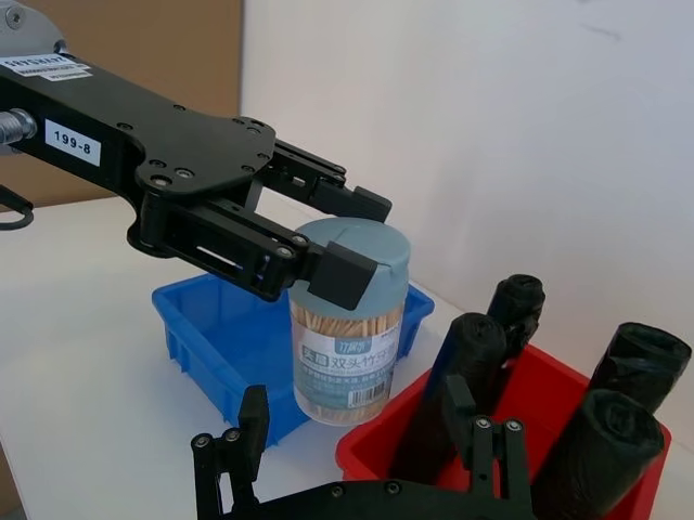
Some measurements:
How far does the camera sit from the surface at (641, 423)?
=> about 23.0 cm
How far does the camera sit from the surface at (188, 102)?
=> about 74.1 cm
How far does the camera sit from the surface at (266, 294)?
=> about 13.3 cm
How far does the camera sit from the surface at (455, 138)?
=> about 52.8 cm
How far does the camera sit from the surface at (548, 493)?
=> about 25.1 cm
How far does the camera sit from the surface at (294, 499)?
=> about 11.2 cm
